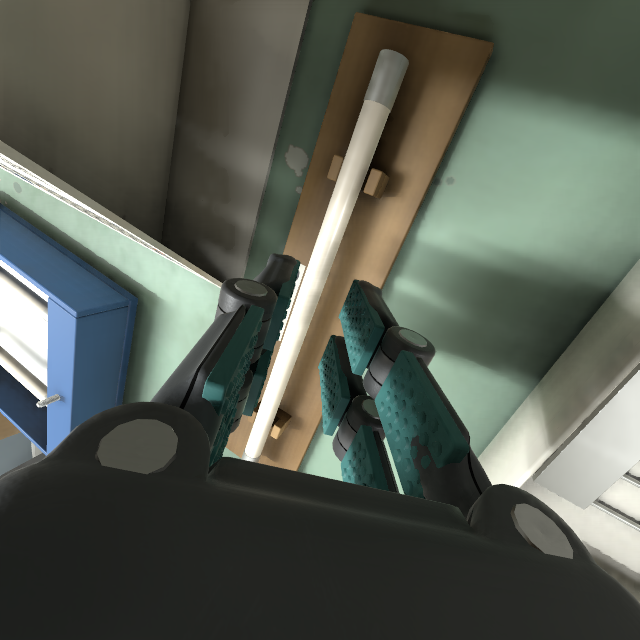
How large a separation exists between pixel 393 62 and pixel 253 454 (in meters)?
0.253

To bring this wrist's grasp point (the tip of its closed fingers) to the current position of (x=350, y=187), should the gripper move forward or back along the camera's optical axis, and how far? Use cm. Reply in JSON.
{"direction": "forward", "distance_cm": 2.4}

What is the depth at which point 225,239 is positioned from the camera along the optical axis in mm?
225

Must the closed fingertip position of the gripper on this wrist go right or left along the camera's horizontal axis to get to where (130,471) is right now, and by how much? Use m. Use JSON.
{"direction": "left", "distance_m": 0.016}

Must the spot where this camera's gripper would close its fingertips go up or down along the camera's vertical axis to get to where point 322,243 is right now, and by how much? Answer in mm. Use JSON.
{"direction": "up", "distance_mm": 49}

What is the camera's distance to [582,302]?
15.3 cm

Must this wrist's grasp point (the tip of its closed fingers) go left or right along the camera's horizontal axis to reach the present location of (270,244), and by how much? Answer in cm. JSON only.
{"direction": "left", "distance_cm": 3.1}

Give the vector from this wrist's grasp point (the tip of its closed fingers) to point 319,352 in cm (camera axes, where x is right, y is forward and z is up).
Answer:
(0.4, 8.4, -1.6)

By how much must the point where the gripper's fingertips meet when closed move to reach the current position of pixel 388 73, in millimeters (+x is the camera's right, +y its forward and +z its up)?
(35, 4, 115)

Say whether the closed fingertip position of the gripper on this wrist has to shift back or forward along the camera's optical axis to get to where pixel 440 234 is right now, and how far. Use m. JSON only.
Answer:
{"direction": "forward", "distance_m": 0.041}

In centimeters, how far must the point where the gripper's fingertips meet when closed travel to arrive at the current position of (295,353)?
7.1

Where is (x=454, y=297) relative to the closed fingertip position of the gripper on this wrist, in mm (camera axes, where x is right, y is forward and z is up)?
(83, 47, 20)

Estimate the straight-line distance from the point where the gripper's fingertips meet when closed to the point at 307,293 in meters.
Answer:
0.054

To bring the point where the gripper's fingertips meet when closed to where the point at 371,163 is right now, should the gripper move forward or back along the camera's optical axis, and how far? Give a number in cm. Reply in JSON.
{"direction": "forward", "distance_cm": 3.8}

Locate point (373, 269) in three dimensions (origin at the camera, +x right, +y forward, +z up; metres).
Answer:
(0.032, 0.182, 0.030)

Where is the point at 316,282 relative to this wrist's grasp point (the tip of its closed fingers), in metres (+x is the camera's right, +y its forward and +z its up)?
(0.002, 0.046, 0.028)

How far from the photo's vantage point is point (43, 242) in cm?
29.7

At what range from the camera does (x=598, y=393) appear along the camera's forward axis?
11.9 cm
